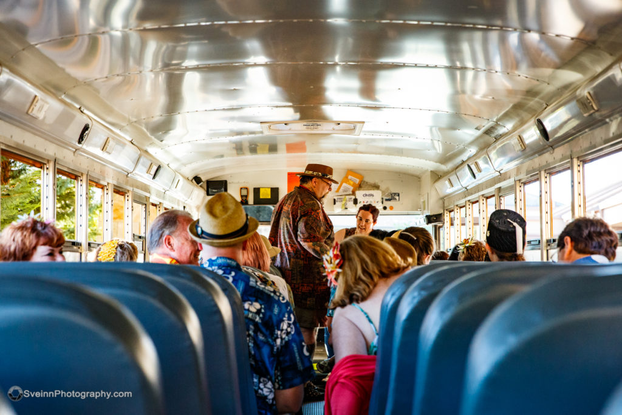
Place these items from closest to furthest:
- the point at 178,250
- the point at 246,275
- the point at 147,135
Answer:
the point at 246,275 → the point at 178,250 → the point at 147,135

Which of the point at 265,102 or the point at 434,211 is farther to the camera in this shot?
the point at 434,211

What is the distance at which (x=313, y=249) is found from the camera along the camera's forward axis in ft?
14.8

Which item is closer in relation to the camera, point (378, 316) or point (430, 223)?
point (378, 316)

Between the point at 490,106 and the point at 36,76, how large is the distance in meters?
4.36

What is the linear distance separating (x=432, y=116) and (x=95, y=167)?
4.07m

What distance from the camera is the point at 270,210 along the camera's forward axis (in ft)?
38.3

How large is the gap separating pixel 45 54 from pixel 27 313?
4270mm

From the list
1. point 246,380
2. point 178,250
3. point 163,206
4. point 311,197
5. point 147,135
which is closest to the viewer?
point 246,380

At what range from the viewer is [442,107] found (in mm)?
6457

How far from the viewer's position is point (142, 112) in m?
6.41

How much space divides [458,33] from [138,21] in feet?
7.30

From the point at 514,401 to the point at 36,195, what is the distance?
5779 millimetres

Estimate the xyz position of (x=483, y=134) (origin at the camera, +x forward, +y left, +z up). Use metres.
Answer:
(7.61, -2.20, 0.93)

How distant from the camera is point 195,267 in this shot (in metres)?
1.41

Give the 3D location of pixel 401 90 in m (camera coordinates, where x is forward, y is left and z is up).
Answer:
(5.87, -0.90, 1.16)

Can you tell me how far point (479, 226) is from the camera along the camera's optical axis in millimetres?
9617

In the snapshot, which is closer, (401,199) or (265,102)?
(265,102)

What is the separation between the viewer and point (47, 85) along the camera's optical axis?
5219mm

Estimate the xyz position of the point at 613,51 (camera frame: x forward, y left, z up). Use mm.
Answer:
(4383, -2234, 1152)

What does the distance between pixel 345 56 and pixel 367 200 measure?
22.9 feet

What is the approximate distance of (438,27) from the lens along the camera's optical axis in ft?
13.5

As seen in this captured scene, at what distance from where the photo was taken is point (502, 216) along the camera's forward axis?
3.74 meters
